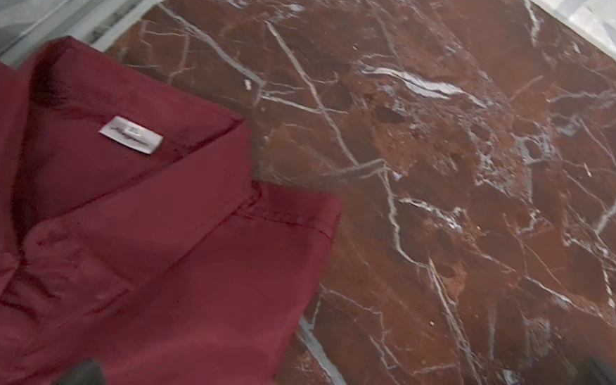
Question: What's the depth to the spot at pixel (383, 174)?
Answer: ~37.9 cm

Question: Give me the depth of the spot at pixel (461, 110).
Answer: ~41.9 cm

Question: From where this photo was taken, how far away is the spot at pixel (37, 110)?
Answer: ~30.4 cm

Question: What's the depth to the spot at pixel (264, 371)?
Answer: ~27.8 cm

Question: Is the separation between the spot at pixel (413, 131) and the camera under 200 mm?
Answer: no

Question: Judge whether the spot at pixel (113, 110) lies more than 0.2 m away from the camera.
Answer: yes

